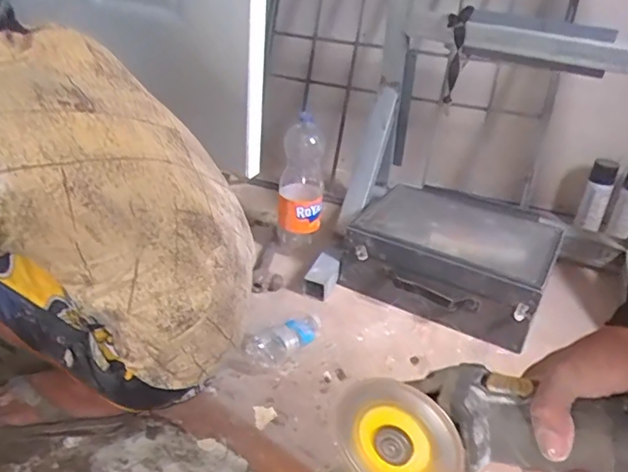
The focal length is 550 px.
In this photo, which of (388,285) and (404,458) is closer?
(404,458)

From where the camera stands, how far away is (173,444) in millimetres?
835

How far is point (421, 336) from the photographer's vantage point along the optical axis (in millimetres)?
1132

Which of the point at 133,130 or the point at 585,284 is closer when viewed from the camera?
the point at 133,130

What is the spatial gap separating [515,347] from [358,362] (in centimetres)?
31.1

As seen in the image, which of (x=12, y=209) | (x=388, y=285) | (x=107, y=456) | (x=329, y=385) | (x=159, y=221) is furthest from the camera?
(x=388, y=285)

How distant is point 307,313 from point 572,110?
909 mm

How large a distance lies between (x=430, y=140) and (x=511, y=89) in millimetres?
253

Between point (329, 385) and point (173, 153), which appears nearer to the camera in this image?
point (173, 153)

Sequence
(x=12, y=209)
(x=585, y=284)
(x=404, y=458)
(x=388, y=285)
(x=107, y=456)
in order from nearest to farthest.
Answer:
1. (x=404, y=458)
2. (x=12, y=209)
3. (x=107, y=456)
4. (x=388, y=285)
5. (x=585, y=284)

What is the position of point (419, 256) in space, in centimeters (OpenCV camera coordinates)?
(22.0, 4.3, 116.6)

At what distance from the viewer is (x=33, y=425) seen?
2.678ft

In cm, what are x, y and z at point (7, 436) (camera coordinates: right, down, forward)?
(-44.8, 29.3, 80.9)

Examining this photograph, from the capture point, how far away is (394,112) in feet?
4.585

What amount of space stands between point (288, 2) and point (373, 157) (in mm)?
701

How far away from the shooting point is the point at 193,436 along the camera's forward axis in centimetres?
85.3

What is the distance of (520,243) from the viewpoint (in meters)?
1.264

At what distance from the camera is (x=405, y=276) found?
114.5cm

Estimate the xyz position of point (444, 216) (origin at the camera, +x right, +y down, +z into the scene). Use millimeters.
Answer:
(298, -45, 1273)

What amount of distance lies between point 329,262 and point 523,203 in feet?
1.945

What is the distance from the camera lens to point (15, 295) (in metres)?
0.667

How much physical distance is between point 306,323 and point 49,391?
18.18 inches

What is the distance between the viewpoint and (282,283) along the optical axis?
1224mm
